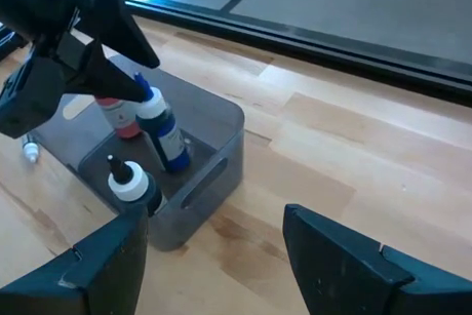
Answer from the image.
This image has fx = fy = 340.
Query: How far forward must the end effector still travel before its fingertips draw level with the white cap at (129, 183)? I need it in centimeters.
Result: about 13 cm
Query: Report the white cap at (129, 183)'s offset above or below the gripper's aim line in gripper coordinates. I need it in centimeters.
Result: down: 4 cm
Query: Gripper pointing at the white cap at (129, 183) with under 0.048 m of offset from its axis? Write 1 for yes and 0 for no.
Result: 0
